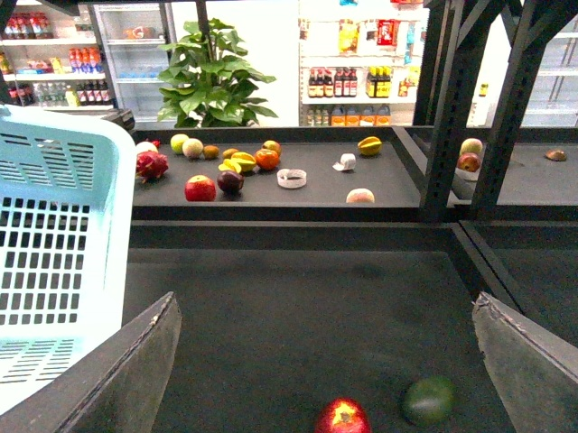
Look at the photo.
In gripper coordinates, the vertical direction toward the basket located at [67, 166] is down.
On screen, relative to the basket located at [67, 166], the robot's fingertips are lower.
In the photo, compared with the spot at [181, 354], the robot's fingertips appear higher.
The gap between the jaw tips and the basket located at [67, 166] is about 42.7 centimetres.
